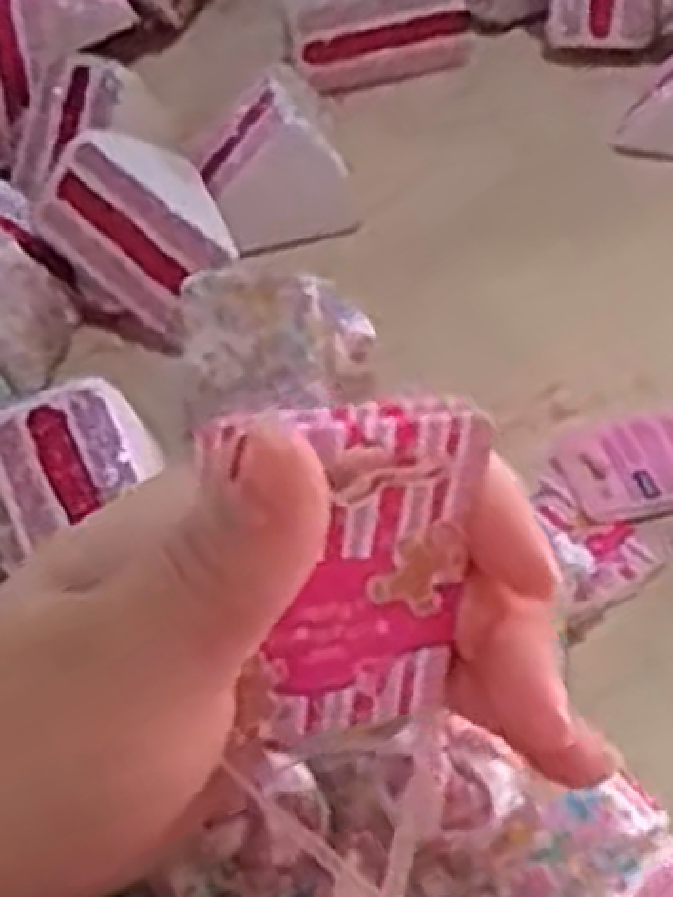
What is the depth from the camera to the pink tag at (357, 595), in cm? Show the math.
Edge pixels: (370, 399), (344, 735)
Real span across the view ≈ 5.5 cm
Span in the image = √((370 − 344)² + (735 − 399)²) = 337 px
Focal length ≈ 1530 px
Distance from the camera = focal length × real span / span in the image = 1530 × 5.5 / 337 = 25.0 cm
